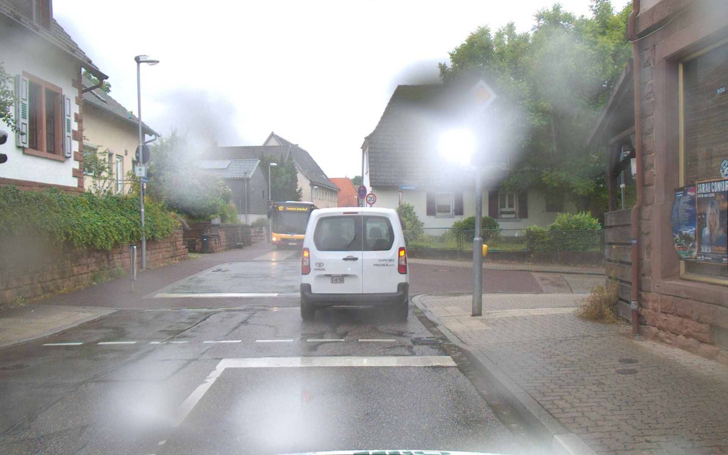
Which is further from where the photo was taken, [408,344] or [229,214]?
[229,214]

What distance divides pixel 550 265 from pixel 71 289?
16.1 metres

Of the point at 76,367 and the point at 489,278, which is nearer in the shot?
the point at 76,367

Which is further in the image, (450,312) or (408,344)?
(450,312)

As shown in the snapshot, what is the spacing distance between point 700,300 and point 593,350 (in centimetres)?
123

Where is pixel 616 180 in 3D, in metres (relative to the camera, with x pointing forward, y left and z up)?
(9.43, -3.80, 0.64)

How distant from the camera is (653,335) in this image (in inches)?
287

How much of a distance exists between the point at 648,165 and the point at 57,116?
55.7 ft

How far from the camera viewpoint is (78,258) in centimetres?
1450

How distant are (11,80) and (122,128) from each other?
77.5 feet

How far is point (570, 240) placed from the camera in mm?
23362

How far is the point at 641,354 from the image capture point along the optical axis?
6445 millimetres

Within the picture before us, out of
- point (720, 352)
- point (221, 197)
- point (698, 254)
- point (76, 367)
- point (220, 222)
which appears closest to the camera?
point (720, 352)

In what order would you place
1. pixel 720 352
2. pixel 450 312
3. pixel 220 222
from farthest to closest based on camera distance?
pixel 220 222 → pixel 450 312 → pixel 720 352

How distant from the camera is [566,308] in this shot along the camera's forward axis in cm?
1038

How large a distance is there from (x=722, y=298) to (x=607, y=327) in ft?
7.50

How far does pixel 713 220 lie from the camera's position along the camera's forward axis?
21.3 ft

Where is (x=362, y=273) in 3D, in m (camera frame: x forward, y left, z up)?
(9.56, 0.11, -0.74)

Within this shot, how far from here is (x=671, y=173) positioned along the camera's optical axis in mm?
7017

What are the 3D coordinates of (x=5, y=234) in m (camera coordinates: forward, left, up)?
(11.47, 6.82, -0.18)

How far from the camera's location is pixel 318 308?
1007 centimetres

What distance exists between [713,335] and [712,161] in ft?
5.81

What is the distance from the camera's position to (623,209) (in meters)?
9.20
